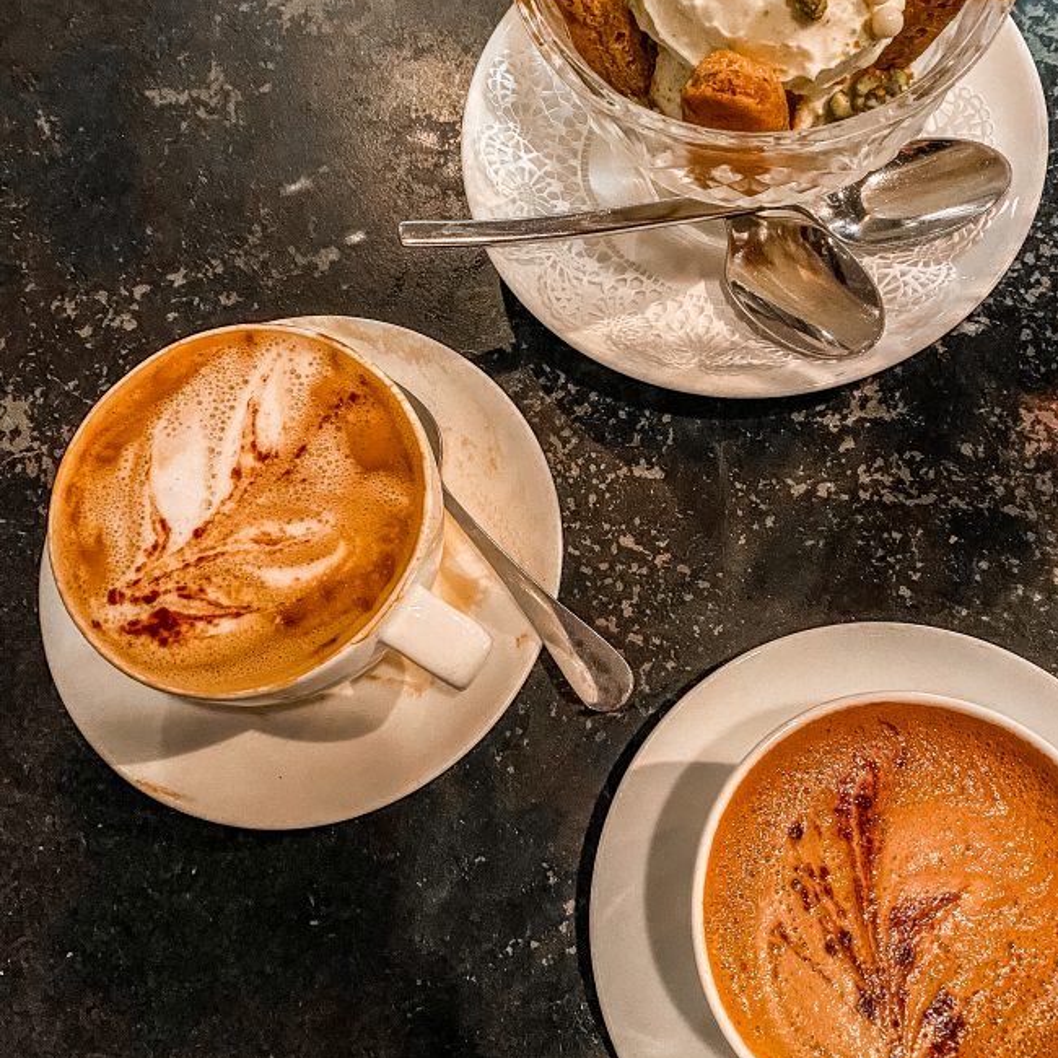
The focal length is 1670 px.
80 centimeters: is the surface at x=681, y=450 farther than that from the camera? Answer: No
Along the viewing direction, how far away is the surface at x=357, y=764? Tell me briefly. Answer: Estimated at 37.6 centimeters.
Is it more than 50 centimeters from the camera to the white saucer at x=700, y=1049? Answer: No
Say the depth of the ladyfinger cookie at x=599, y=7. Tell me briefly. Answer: The depth is 38.1 centimeters.
